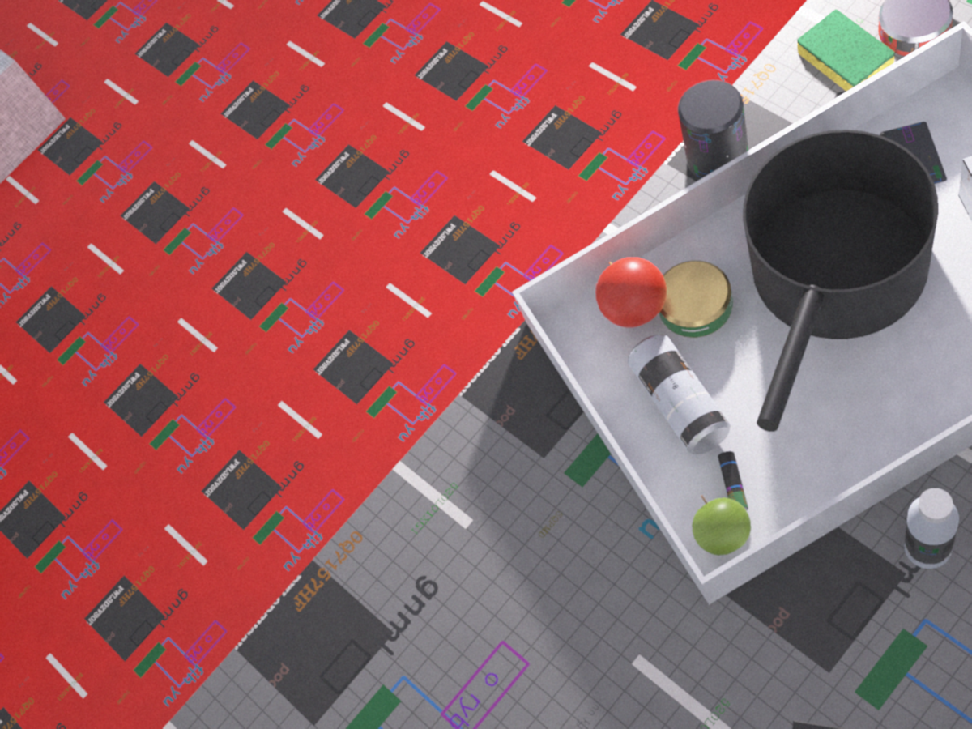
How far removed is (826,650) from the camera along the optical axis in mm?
1323

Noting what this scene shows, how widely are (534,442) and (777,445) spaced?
268mm

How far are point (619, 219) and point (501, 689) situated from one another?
1.885ft

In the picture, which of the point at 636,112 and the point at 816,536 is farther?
the point at 636,112

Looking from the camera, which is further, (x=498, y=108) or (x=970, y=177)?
(x=498, y=108)

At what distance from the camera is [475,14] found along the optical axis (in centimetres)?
297.2

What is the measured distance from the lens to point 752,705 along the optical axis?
1.32m

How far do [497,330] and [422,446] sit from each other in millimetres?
1099

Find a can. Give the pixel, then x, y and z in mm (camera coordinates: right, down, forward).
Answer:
(712, 125), at (254, -268, 1490)

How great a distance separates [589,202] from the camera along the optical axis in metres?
2.69

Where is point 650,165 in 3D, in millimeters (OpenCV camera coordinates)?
(334, -403, 2690)

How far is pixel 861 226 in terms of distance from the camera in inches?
59.30

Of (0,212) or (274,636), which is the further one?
(0,212)

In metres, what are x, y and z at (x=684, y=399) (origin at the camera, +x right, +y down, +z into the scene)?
(0.211, 0.038, 1.413)

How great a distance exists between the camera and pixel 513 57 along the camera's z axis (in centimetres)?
289.4

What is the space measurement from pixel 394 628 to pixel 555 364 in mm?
344

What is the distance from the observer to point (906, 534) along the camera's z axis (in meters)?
1.30

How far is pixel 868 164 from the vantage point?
147.3cm
